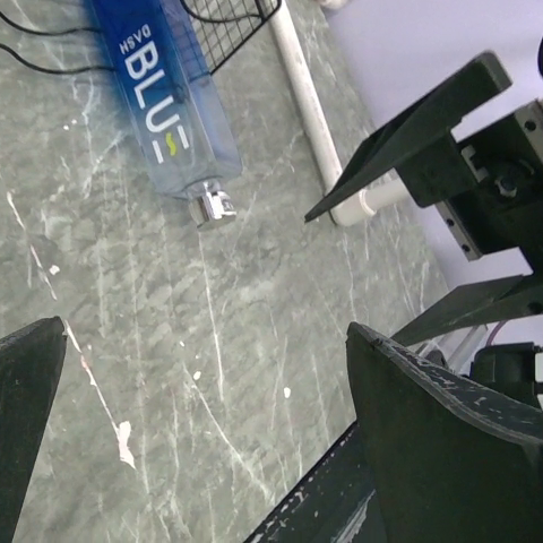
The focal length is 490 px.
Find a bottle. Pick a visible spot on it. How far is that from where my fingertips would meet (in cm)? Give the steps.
Where the fingertips would meet: pixel (203, 331), depth ≈ 14.9 cm
Bottle: pixel (180, 121), depth ≈ 37.0 cm
Forward = object depth − fingertip depth = 37.0 − 14.9 = 22.1 cm
Right of the fingertips ≈ -2.7 cm
Down from the fingertips ≈ -13.3 cm
Distance = √(forward² + right² + down²) = √(22.1² + (-2.7)² + (-13.3)²) = 25.9 cm
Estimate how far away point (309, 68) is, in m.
0.68
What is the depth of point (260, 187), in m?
0.53
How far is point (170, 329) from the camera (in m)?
0.40
